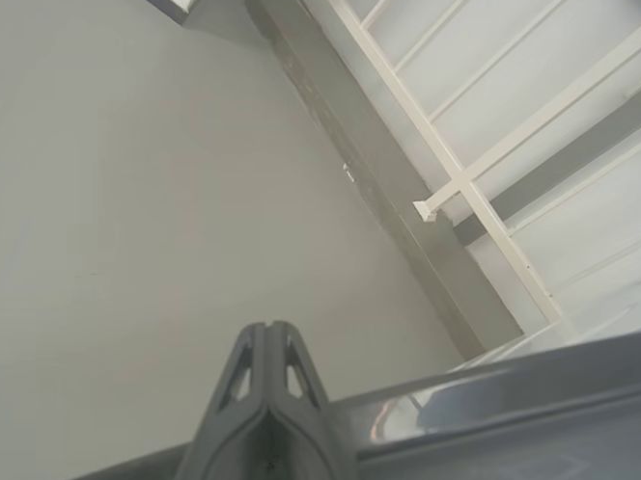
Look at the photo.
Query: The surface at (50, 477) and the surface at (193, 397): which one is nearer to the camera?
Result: the surface at (50, 477)
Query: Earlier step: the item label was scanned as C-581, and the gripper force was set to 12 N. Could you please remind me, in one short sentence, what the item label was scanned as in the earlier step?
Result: The item label was scanned as C-581.
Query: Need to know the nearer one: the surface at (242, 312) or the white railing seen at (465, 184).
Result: the surface at (242, 312)
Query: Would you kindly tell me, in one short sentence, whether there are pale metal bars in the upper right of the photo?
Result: Yes, there are pale metal bars in the upper right.
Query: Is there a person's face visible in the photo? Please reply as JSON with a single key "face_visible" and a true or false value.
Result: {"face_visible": false}
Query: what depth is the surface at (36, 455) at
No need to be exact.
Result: around 0.51m
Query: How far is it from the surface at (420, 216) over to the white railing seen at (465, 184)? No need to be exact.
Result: around 0.13m
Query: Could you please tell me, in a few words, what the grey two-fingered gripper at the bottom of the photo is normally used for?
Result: Grasping and holding objects
